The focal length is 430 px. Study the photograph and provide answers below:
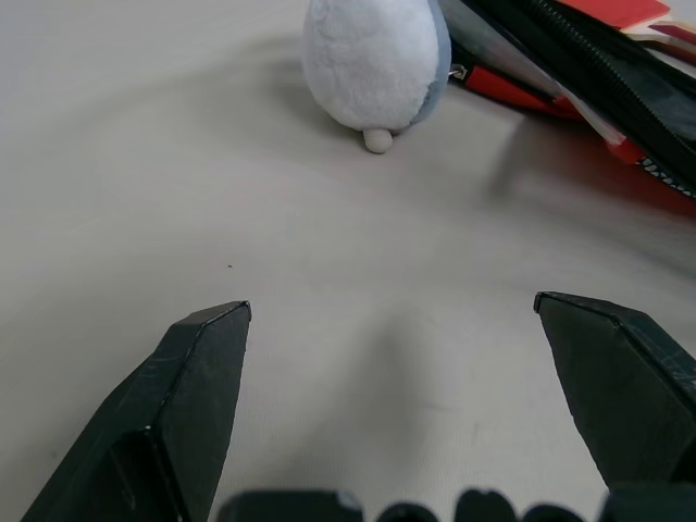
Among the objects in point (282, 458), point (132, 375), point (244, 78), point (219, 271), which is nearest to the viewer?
point (132, 375)

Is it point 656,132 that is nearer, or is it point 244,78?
point 656,132

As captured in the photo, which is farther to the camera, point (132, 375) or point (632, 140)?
point (632, 140)

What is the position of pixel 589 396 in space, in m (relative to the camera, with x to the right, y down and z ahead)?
(0.047, 0.026, 0.083)

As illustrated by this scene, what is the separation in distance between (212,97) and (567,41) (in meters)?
0.17

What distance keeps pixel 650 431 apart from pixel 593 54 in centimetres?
11.6

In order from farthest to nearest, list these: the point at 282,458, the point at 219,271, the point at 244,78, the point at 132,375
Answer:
1. the point at 244,78
2. the point at 219,271
3. the point at 282,458
4. the point at 132,375

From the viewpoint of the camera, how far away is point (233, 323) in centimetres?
9.1

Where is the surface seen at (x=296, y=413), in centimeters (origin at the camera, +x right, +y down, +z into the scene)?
(-1.6, 4.4, 12.7)

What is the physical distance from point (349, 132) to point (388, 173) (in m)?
0.04

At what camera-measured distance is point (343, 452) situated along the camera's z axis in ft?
0.40

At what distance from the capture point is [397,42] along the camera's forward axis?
0.18 meters

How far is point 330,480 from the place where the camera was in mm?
117

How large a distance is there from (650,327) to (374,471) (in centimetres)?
8.2

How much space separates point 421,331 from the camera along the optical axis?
0.494 ft

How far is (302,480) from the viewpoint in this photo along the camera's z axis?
0.380ft

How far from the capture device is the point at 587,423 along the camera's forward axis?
0.08 meters

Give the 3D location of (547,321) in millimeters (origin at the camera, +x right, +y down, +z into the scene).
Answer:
(47, 13, 101)

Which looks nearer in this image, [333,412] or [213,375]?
[213,375]

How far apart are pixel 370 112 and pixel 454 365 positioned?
12.1 centimetres

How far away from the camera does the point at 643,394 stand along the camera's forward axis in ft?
0.22

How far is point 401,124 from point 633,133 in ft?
0.32

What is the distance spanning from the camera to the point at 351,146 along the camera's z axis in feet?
0.70
